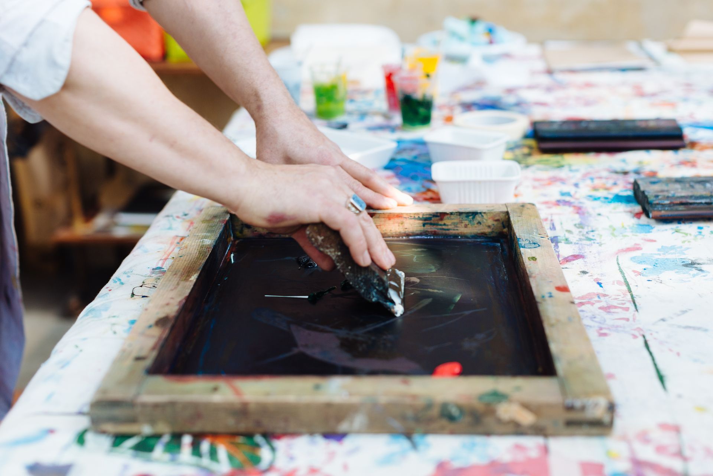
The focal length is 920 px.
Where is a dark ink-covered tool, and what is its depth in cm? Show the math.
Location: (358, 274)
Endpoints: (307, 226), (403, 305)
Span in the image = √((403 − 307)² + (305 − 226)²) = 124 px
Actual span ≈ 12.0 cm
Depth = focal length × actual span / span in the image = 920 × 12.0 / 124 = 89.0 cm
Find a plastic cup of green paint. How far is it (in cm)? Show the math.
Location: (415, 97)
Endpoints: (412, 70), (418, 128)
Span in the image = √((418 − 412)² + (128 − 70)²) = 58 px
Actual span ≈ 8.7 cm
Depth = focal length × actual span / span in the image = 920 × 8.7 / 58 = 138.0 cm
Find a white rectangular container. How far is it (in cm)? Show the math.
Location: (476, 180)
Endpoints: (433, 180), (518, 181)
Span in the image = √((518 − 433)² + (181 − 180)²) = 85 px
Actual span ≈ 9.9 cm
Depth = focal length × actual span / span in the image = 920 × 9.9 / 85 = 107.2 cm
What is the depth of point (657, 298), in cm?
90.0
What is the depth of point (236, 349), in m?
0.835
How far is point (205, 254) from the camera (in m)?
0.928
